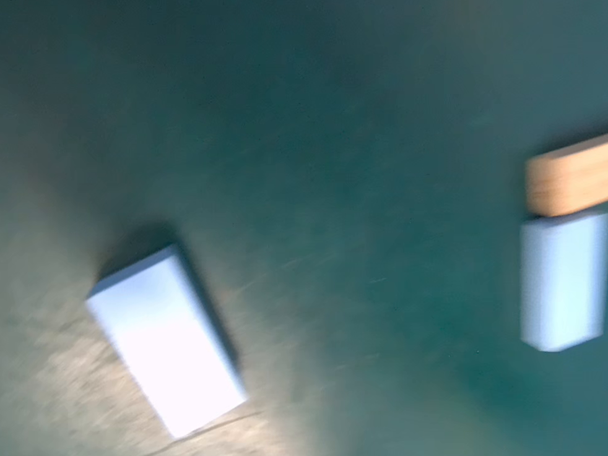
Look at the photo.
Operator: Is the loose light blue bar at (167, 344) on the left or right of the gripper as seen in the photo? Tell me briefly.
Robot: From what I can see, left.
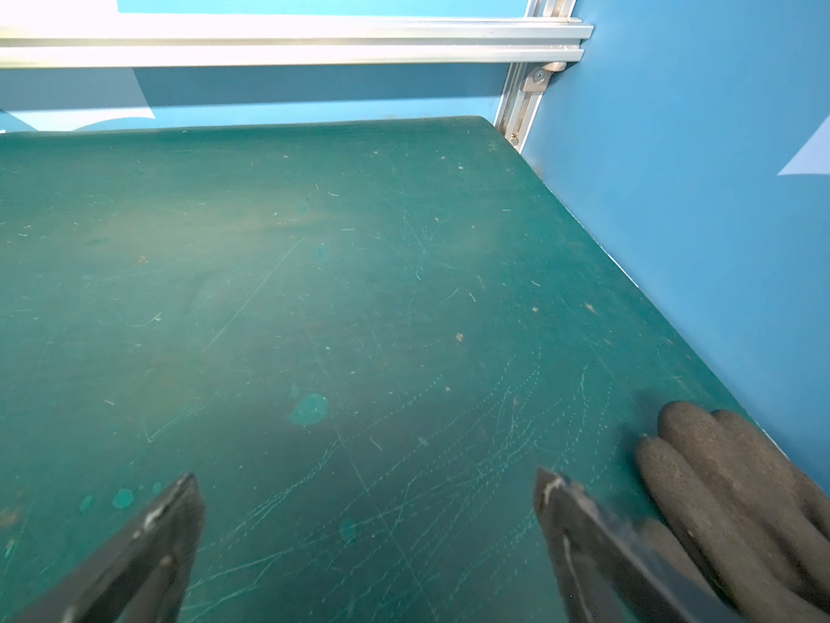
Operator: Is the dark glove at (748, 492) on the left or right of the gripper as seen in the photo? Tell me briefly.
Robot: From what I can see, right.
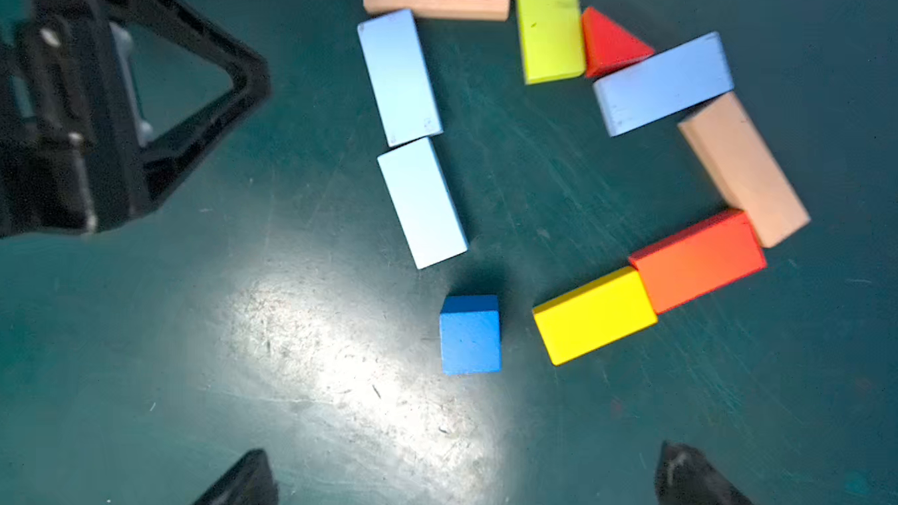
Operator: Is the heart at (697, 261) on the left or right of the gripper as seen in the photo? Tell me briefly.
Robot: From what I can see, right.
